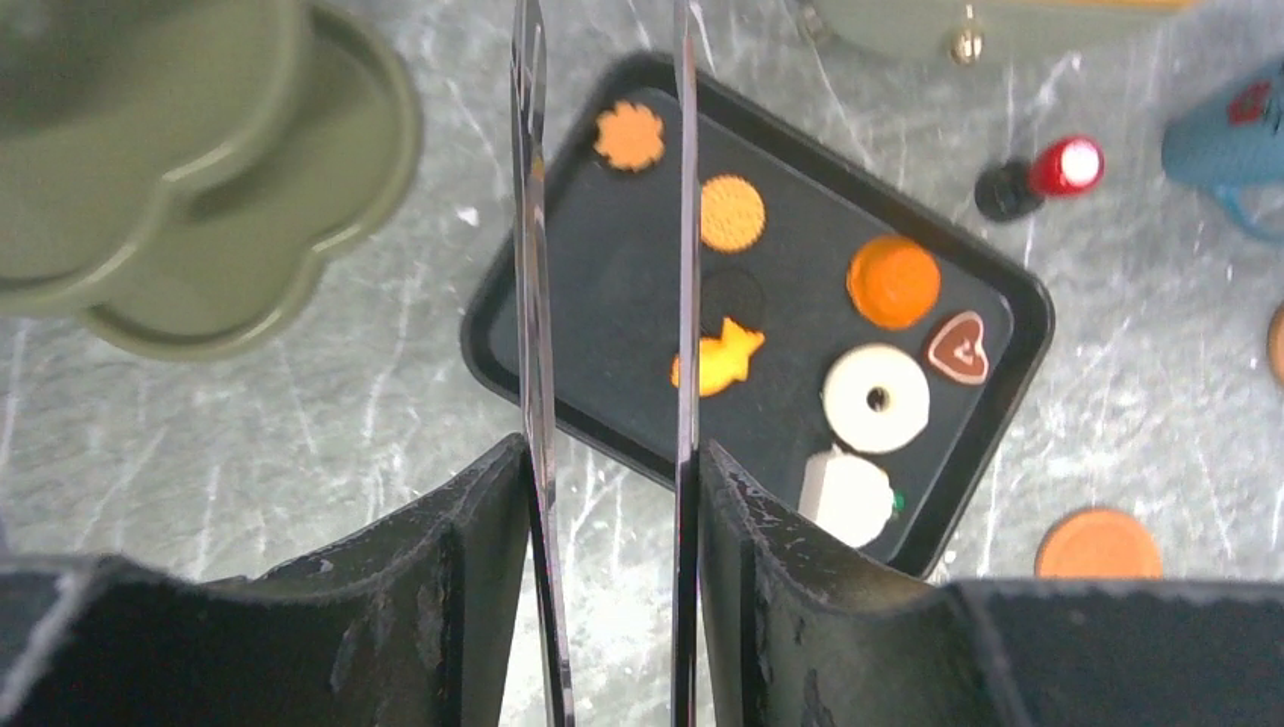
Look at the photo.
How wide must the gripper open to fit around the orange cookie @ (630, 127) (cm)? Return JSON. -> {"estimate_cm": 4.1}
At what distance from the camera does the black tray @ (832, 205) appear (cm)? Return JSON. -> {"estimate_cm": 44.3}
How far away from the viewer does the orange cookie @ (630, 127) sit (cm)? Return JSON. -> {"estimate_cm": 41.8}
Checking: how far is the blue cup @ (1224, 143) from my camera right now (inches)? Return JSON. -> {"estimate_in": 16.1}
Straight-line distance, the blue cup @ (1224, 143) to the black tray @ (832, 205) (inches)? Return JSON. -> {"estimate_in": 9.6}
